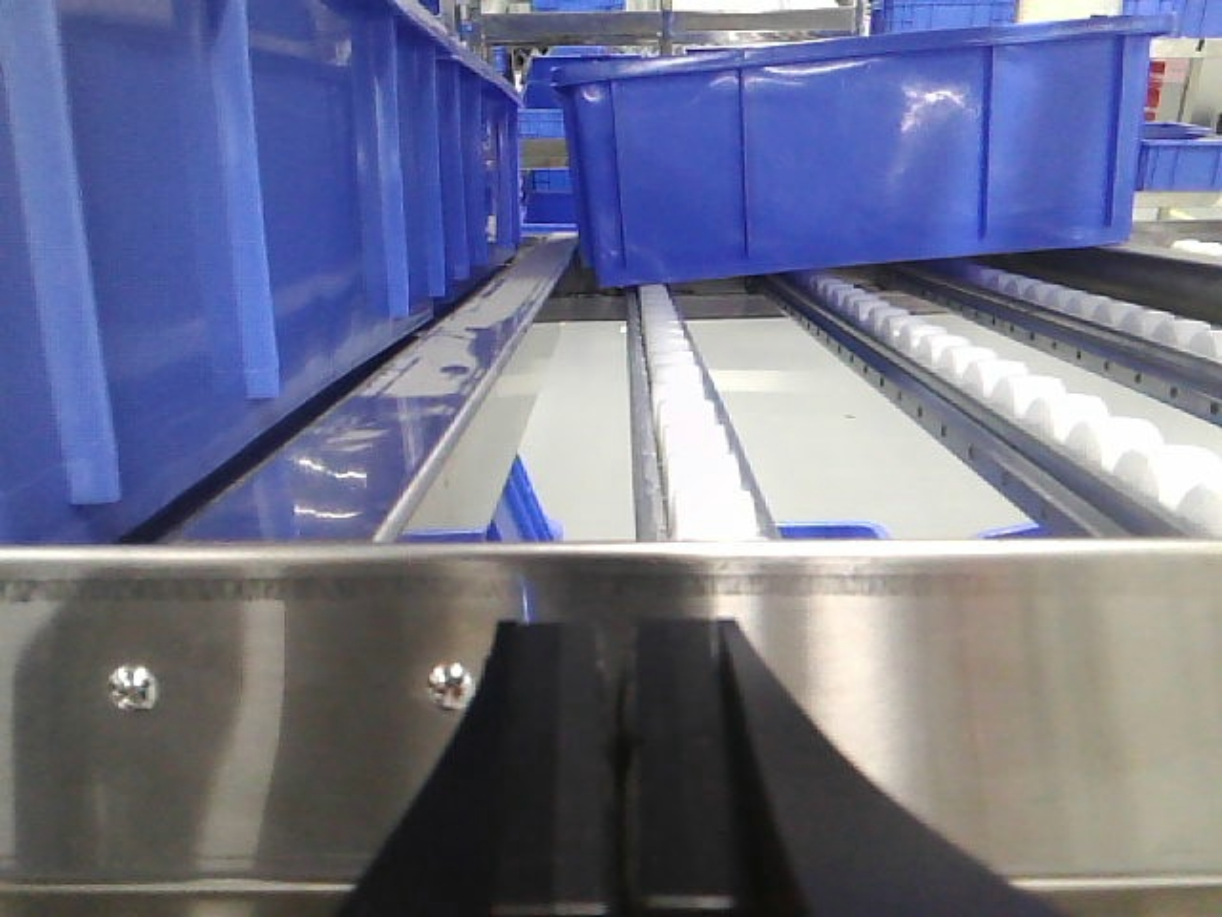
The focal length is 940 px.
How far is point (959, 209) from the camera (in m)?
0.741
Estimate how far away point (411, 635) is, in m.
0.160
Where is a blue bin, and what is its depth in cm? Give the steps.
Location: (965, 142)
Edges: (573, 176), (1138, 127)
Apparent size = √((1138 - 573)² + (176 - 127)²) = 567 px
True size ≈ 43.0 cm
Distance from the camera = focal length · true size / apparent size = 940 · 43.0 / 567 = 71.3 cm
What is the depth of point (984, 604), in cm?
16.0
